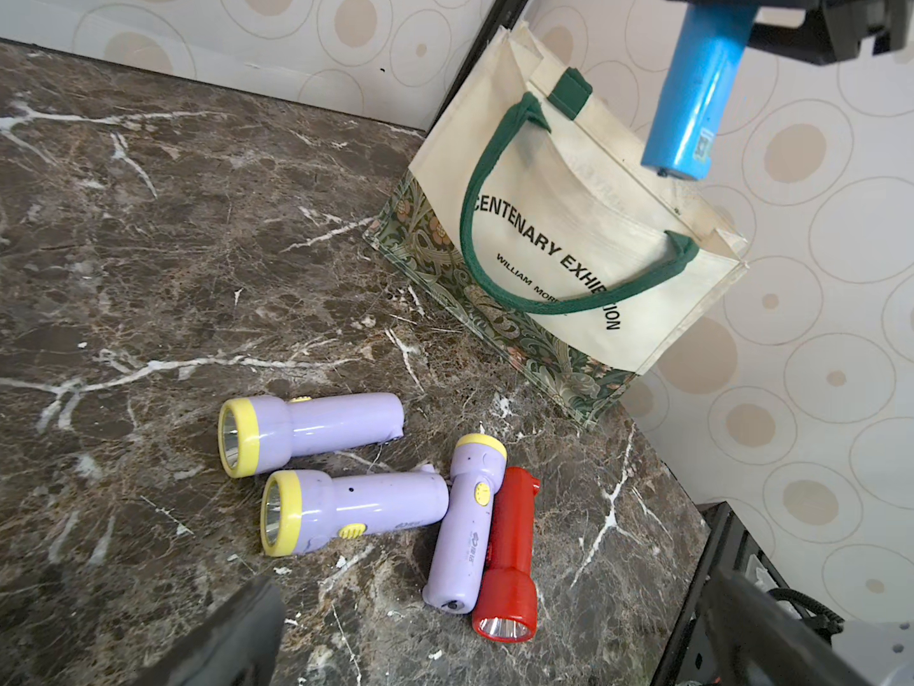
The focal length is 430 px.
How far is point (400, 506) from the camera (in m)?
0.291
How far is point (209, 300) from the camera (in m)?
0.329
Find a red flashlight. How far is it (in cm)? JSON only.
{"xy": [505, 613], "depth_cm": 28.6}
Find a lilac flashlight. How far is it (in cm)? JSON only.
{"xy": [480, 458], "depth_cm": 34.3}
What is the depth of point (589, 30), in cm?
59.7
